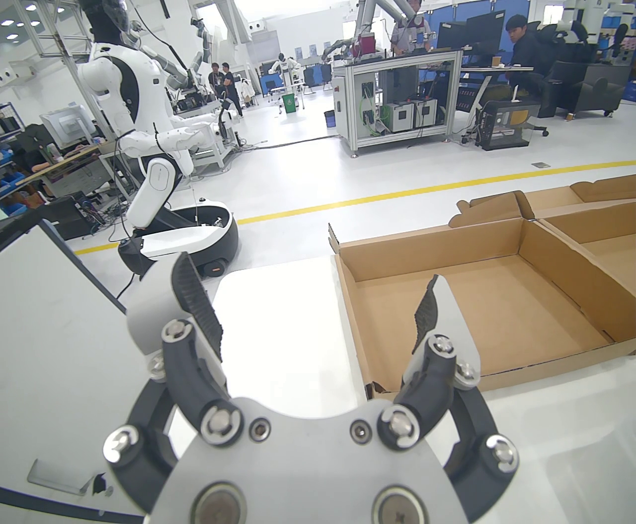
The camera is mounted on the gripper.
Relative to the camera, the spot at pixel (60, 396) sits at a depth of 1.2 feet.
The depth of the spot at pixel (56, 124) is 8.1 feet.
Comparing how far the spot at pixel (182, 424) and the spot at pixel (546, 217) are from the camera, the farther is the spot at pixel (546, 217).
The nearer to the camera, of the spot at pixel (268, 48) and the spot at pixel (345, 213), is the spot at pixel (345, 213).
